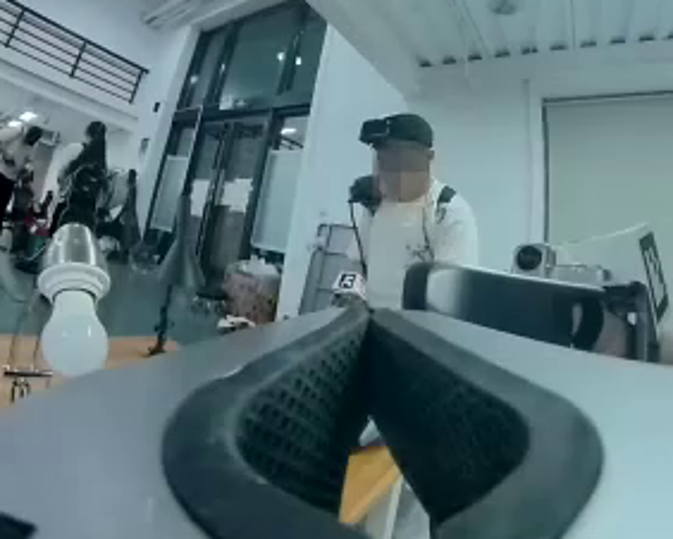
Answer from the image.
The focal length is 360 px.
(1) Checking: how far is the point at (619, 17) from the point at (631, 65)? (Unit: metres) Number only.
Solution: 0.50
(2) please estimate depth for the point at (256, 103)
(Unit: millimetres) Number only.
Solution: 4318
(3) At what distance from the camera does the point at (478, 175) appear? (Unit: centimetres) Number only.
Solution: 270
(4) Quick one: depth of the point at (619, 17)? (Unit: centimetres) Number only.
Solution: 162
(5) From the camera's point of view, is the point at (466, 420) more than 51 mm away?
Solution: Yes.
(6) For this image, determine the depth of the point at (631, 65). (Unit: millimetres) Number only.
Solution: 1952
